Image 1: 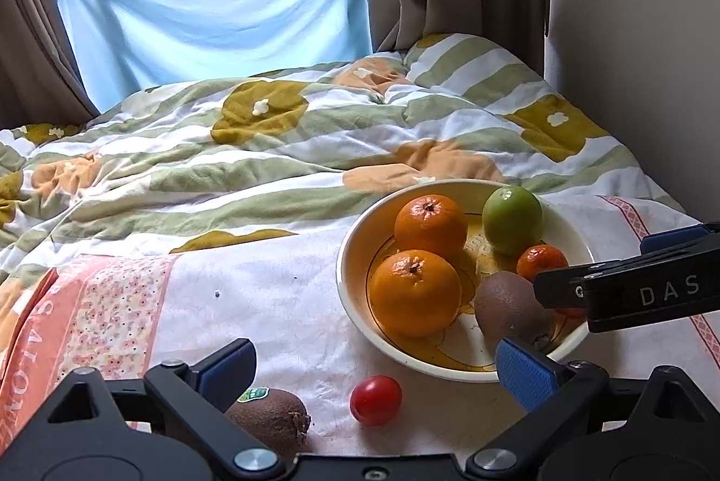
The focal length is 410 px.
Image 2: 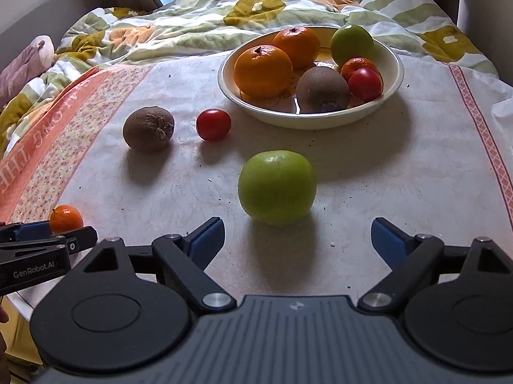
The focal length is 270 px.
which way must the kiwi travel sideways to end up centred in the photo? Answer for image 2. Right
